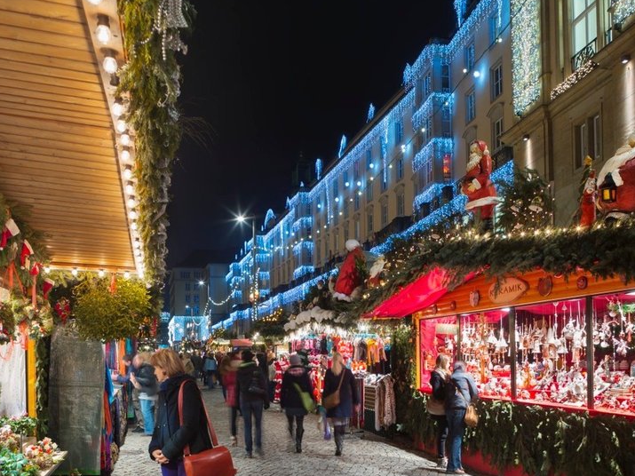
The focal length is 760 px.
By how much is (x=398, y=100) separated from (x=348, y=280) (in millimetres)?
27933

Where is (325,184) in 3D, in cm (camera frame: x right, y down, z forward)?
(66, -440, 6219)

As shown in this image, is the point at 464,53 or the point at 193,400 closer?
the point at 193,400

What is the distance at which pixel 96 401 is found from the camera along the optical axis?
29.8 feet

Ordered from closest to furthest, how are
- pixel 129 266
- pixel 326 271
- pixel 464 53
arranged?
pixel 129 266 < pixel 464 53 < pixel 326 271

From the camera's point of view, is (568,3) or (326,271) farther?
(326,271)

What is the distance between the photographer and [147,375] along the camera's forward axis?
14.5 m

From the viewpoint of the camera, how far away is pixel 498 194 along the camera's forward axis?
11.3 meters

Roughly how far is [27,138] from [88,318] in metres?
4.13

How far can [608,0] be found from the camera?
17.0 m

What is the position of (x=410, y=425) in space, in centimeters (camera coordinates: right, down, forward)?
(164, 330, 1346)

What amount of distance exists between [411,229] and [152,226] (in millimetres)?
30243

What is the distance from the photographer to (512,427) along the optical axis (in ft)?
31.9

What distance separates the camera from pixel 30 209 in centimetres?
809

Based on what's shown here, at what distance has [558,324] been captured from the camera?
33.1ft

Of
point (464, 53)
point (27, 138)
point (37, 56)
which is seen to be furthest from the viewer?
point (464, 53)

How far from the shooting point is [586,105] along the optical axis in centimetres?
1786

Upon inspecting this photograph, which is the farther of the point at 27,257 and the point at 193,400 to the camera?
the point at 27,257

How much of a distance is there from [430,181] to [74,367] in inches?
1100

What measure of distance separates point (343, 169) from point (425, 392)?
43619 millimetres

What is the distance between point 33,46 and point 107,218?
473cm

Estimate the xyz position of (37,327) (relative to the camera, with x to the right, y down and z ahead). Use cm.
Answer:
(-311, 99, 852)

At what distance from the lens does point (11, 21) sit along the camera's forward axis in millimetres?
3485
